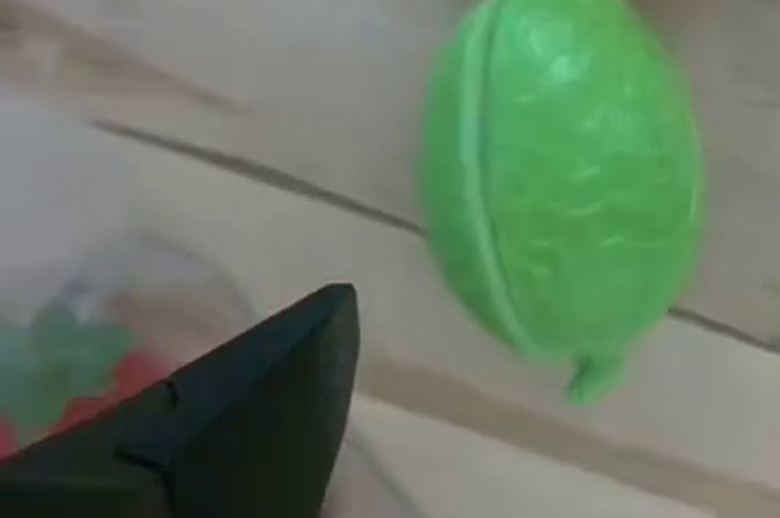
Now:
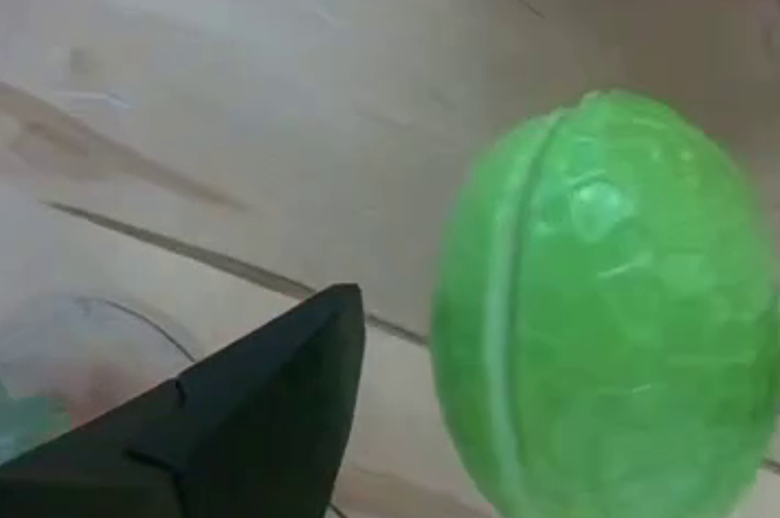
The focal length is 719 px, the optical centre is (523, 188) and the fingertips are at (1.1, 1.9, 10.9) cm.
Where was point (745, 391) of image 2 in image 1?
[670, 210]
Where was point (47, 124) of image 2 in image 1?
[87, 50]
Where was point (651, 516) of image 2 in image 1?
[609, 313]
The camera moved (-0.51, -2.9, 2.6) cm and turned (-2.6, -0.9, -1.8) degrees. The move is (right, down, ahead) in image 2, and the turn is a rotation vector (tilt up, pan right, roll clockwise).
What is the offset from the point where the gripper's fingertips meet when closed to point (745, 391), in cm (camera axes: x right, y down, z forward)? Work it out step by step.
Match in image 1: (670, 210)
Lens distortion: small
With the camera's turn undone = (670, 210) rotated by (2.6, 0.9, 1.8) degrees = (681, 182)
Disparity in y = 182 - 391 = -209 px
Pixels from centre = 182 - 188 = -6 px
Depth = (focal length * move down - pixels from centre * move ahead) / disparity = (719 * (-2.9) - (-6) * 2.6) / (-209) = (-2085.1 - (-15.6)) / (-209) = -2069.5 / (-209) = 9.9 cm
Right of the camera = (x - centre x) * depth / focal length = (745 - 523) * 9.9 / 719 = 3.1 cm
Down from the camera = (y - centre y) * depth / focal length = (391 - 188) * 9.9 / 719 = 2.8 cm
Offset = (right, down, depth) - fingertips = (3.1, 2.8, 9.9) - (1.1, 1.9, 10.9) = (2.0, 0.9, -1.0) cm
Between the fingers? maybe
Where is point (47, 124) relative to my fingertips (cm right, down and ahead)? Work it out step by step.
Match in image 1: (87, 50)
Lens distortion: small
With the camera's turn undone = (87, 50) rotated by (2.6, 0.9, 1.8) degrees = (103, 4)
Disparity in y = 4 - 124 = -120 px
Pixels from centre = 4 - 188 = -184 px
Depth = (focal length * move down - pixels from centre * move ahead) / disparity = (719 * (-2.9) - (-184) * 2.6) / (-120) = (-2085.1 - (-478.4)) / (-120) = -1606.7 / (-120) = 13.4 cm
Right of the camera = (x - centre x) * depth / focal length = (47 - 523) * 13.4 / 719 = -8.9 cm
Down from the camera = (y - centre y) * depth / focal length = (124 - 188) * 13.4 / 719 = -1.2 cm
Offset = (right, down, depth) - fingertips = (-8.9, -1.2, 13.4) - (1.1, 1.9, 10.9) = (-10.0, -3.1, 2.5) cm
Between the fingers? no
